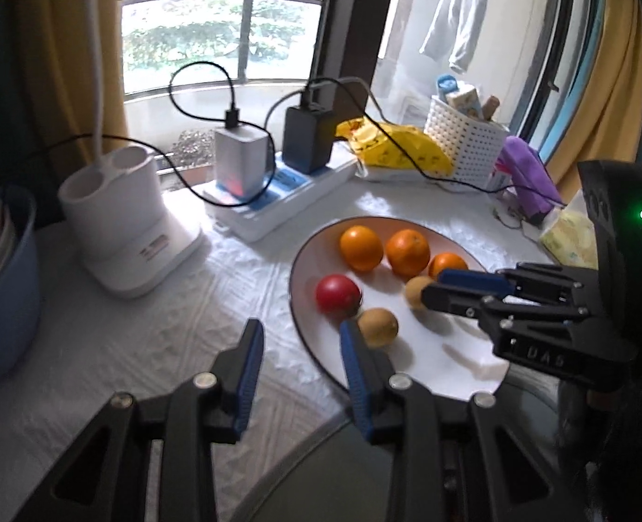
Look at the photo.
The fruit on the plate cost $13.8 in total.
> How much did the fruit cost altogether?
$13.8
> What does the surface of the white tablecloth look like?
It has a raised, wrinkled texture with a quilted-looking pattern.
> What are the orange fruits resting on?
A white plate with a dark rim.
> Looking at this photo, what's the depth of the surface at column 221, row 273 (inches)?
8.4
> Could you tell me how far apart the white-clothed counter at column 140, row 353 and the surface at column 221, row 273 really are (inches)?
3.5
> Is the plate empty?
No, it isn't.
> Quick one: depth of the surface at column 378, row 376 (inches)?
3.3
